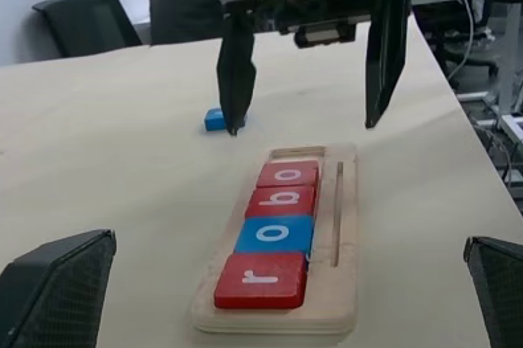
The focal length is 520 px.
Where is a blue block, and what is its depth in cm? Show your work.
Pixel: (281, 234)
Edge pixels: (239, 232), (311, 236)
Apparent size = sqrt((311 - 239)^2 + (236 - 232)^2) = 72 px
True size: about 3.2 cm
Distance from the camera = focal length * true size / apparent size = 520 * 3.2 / 72 = 23.1 cm
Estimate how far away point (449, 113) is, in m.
0.339
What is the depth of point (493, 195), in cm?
25.8
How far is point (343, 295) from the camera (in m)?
0.191
